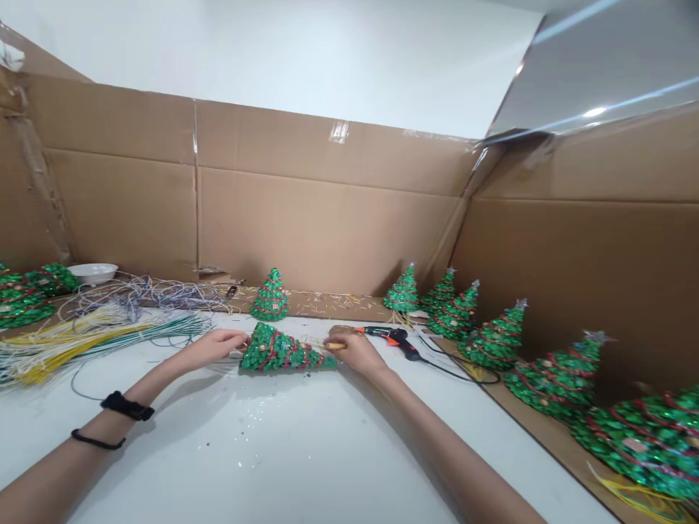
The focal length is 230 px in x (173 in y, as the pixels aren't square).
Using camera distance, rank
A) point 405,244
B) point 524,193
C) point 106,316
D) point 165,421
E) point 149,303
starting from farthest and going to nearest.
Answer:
point 405,244
point 524,193
point 149,303
point 106,316
point 165,421

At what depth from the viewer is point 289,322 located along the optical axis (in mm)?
563

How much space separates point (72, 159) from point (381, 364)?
2.846 ft

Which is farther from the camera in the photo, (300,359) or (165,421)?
(300,359)

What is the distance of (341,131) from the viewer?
55.9 centimetres

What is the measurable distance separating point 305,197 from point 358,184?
0.145 meters

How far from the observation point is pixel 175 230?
0.557 m

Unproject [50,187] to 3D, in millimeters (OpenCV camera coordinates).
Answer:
(-730, -246, 417)

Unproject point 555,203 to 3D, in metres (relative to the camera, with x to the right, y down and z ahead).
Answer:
(0.406, -0.160, 0.586)

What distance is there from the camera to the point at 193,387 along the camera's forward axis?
1.036ft

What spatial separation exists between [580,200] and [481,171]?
0.764 feet

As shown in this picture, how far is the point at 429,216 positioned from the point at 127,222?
851mm

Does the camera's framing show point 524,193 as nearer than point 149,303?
No

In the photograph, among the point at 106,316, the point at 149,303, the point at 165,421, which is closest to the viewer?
the point at 165,421

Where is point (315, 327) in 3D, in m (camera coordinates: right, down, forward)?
(-0.087, 0.215, 0.563)

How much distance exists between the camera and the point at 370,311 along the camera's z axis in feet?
2.360

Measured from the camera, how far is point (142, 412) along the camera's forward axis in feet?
0.703

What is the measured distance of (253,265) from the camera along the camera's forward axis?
2.211ft

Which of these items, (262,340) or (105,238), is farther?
(105,238)

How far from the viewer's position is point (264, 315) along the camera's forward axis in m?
0.532

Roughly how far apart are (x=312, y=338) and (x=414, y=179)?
0.590 meters

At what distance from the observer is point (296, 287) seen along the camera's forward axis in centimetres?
76.0

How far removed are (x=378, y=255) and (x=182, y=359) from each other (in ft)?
2.058
